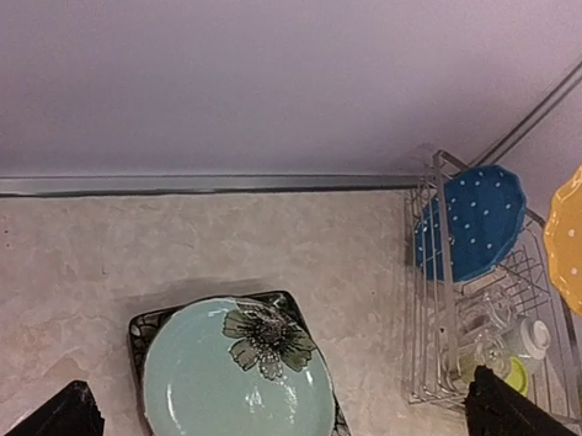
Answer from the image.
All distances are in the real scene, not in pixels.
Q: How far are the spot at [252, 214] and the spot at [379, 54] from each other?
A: 25.3 centimetres
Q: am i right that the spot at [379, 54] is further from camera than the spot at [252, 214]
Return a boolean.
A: false
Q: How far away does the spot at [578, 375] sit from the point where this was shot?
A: 54.1 centimetres
